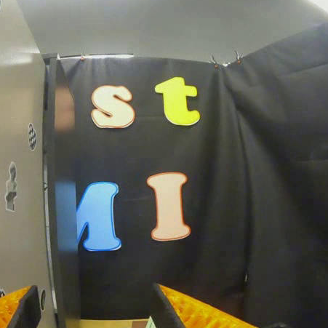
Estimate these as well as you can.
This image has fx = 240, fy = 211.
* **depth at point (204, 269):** 930 mm
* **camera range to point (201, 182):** 1012 mm
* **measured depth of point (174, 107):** 1063 mm
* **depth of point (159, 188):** 955 mm
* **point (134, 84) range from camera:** 1032 mm
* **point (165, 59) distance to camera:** 1137 mm
